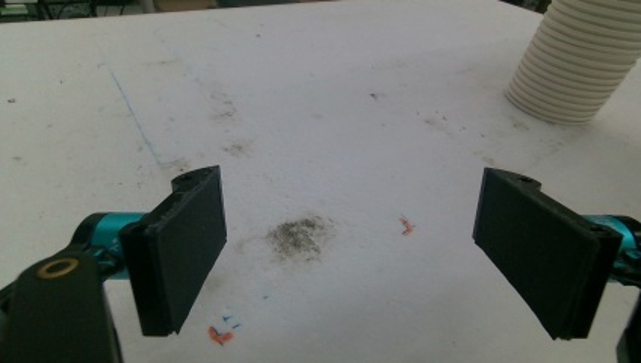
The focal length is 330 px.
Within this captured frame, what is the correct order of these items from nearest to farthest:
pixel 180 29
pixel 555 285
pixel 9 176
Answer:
pixel 555 285, pixel 9 176, pixel 180 29

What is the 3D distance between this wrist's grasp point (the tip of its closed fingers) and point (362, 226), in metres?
0.05

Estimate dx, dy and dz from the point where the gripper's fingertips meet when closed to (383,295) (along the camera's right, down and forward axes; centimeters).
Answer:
(1.6, 3.9, 2.1)

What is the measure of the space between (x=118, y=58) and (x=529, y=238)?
315mm

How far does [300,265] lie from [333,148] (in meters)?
0.09

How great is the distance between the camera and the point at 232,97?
24.3 cm

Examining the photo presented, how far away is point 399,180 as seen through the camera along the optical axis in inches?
7.56

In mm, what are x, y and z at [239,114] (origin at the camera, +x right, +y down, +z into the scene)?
(-56, -47, 227)

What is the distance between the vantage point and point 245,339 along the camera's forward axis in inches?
4.56

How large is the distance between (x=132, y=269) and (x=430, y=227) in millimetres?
138

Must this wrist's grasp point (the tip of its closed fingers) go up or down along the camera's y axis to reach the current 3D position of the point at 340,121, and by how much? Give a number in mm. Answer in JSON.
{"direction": "up", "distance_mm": 50}

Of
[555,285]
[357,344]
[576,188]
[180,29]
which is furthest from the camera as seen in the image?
[180,29]

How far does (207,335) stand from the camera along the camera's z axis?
0.379 ft

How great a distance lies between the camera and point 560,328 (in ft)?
0.23

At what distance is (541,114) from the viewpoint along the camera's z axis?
0.872 feet

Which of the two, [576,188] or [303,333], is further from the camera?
[576,188]

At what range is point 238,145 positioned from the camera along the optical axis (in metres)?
0.20

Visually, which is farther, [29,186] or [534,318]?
[29,186]

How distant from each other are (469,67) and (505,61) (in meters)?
0.07

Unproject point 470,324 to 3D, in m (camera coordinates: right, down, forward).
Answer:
(0.060, 0.057, 0.130)

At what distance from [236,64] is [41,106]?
0.14 metres

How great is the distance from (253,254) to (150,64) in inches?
8.34

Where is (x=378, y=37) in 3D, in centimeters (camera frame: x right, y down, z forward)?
(7.0, -17.4, 39.3)

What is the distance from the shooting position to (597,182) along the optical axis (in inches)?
8.42

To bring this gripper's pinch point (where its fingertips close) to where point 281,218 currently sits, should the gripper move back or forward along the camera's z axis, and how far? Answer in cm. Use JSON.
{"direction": "forward", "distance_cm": 4.7}

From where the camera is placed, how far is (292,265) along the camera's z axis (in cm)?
14.1

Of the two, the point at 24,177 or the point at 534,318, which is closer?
the point at 534,318
